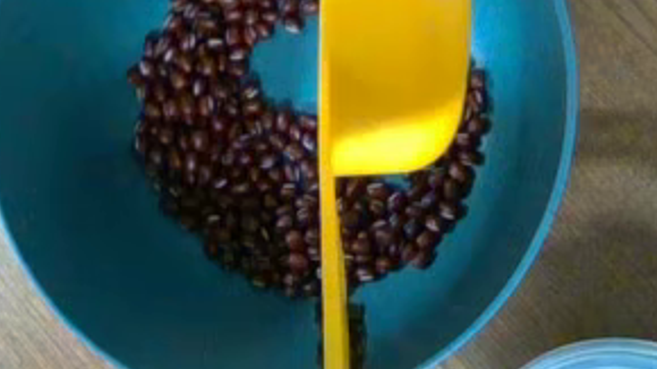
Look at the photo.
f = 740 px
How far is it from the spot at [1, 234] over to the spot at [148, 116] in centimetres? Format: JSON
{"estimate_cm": 12.0}

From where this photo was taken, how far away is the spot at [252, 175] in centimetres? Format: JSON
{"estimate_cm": 25.6}

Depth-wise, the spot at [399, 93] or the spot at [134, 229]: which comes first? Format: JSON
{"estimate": "spot at [399, 93]"}

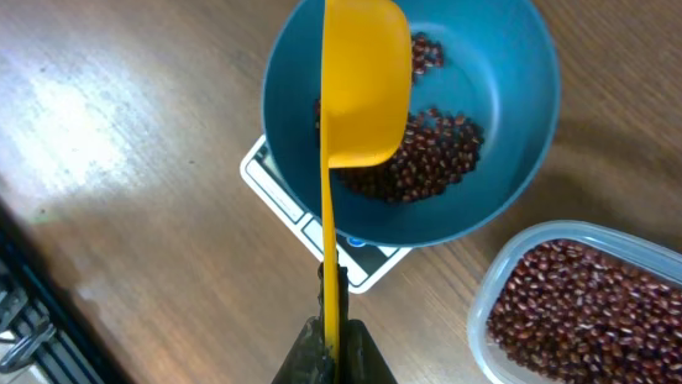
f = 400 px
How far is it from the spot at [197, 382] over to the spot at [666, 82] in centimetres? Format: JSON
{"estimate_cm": 47.0}

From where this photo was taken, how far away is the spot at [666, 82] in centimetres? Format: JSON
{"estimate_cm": 27.9}

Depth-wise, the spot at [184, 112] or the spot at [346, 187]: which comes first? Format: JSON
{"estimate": "spot at [346, 187]"}

